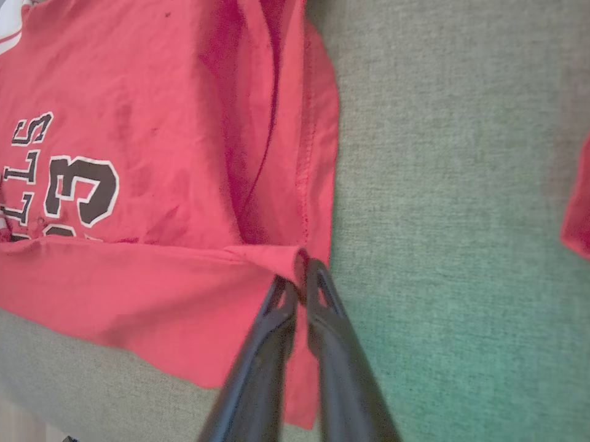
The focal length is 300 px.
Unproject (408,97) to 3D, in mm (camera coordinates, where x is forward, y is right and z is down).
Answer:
(121, 44, -48)

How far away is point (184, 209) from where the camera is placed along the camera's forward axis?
156 mm

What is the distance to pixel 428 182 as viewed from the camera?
115 mm

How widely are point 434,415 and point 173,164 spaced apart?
16.6 centimetres

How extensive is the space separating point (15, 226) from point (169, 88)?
17.7 centimetres

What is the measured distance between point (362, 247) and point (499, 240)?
48mm

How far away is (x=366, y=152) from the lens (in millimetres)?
125

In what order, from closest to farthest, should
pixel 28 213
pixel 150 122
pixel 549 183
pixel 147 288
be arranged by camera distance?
pixel 549 183 → pixel 147 288 → pixel 150 122 → pixel 28 213

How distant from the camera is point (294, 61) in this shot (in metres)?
0.13

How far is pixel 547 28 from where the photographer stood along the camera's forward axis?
0.10 metres

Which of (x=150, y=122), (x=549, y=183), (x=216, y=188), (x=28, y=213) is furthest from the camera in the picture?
(x=28, y=213)

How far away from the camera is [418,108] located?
0.12 m

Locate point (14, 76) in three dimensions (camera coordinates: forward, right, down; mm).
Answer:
(258, -239, -124)

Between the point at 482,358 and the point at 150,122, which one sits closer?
the point at 482,358

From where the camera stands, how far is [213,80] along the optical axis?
0.452ft

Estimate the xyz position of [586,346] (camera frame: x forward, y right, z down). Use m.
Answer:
(0.092, 0.096, 0.041)

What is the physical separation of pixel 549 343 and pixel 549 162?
61 millimetres

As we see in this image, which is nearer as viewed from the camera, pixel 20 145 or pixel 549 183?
pixel 549 183

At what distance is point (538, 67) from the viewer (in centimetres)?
10.5

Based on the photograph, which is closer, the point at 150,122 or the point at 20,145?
the point at 150,122

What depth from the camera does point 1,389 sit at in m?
0.27

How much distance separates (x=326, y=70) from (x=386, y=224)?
7.1cm

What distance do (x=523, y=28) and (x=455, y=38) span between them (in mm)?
23
